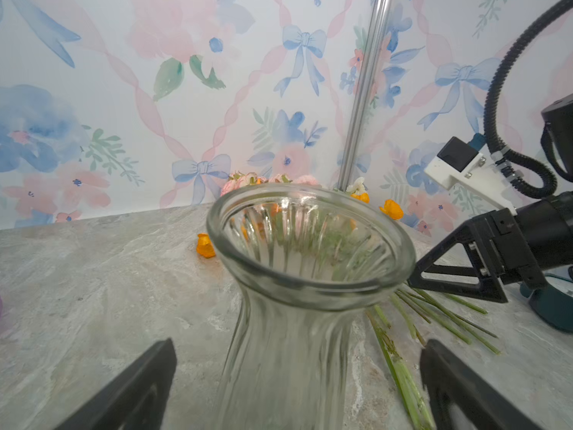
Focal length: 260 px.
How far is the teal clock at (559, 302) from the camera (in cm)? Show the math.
Physical size ≈ 8.1 cm
Edges: (549, 324), (570, 281)
Size in the image = √((570 - 549)² + (324 - 281)²) = 48 px
Distance from the camera = focal length · physical size / size in the image = 260 · 8.1 / 48 = 43.9 cm
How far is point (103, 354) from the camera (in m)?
0.28
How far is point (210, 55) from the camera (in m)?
0.55
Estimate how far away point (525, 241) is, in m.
0.21
